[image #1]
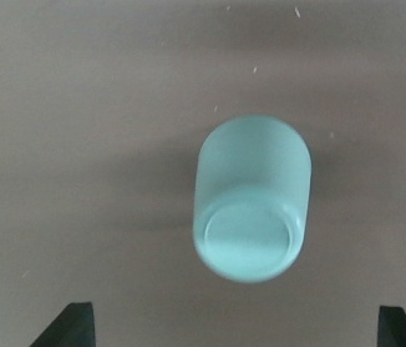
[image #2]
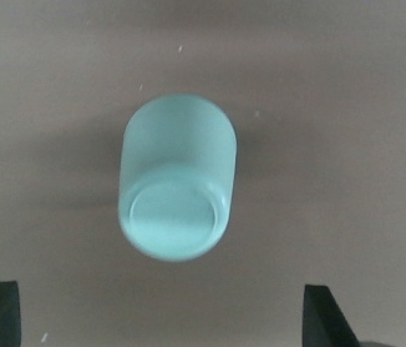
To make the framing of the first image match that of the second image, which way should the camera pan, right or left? right
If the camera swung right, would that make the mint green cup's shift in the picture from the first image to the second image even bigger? yes
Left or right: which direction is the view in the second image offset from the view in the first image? right
